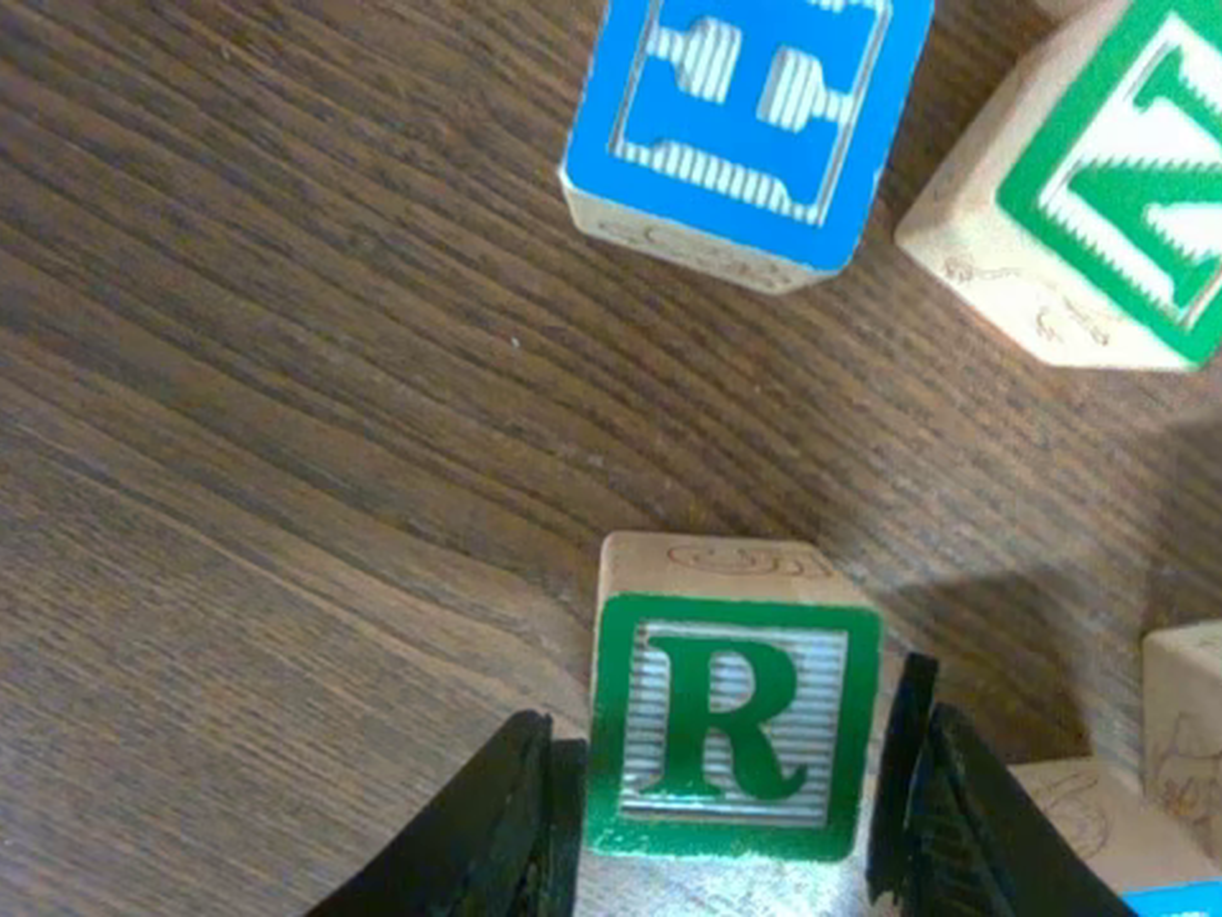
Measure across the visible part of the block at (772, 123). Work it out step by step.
Actual size ≈ 3.0 cm
Edges: (592, 68), (884, 158)
Size in pixels = sqrt((884 - 592)^2 + (158 - 68)^2) = 306 px
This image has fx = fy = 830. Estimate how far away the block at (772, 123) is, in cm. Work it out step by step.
Distance = focal length * actual size / size in pixels = 830 * 3.0 / 306 = 8.1 cm
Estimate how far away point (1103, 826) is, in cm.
10.8
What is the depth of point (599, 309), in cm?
11.1
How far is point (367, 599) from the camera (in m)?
0.114
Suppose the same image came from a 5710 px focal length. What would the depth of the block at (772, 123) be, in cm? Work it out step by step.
Distance = focal length * actual size / size in pixels = 5710 * 3.0 / 306 = 56.0 cm
